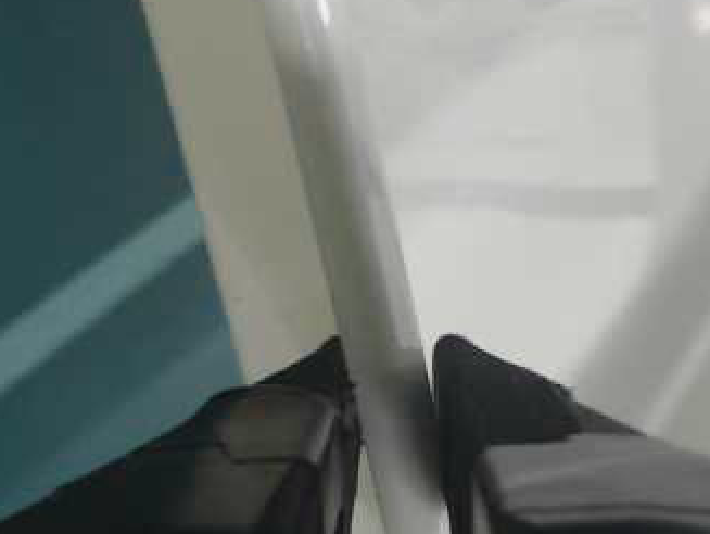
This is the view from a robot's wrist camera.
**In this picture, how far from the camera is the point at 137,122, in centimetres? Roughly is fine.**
37

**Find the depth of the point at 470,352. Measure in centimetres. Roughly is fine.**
15

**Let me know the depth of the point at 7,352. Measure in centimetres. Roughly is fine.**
33

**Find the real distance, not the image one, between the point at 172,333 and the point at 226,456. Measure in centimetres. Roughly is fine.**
27

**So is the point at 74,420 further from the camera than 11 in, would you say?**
yes

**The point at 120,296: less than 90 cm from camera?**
yes

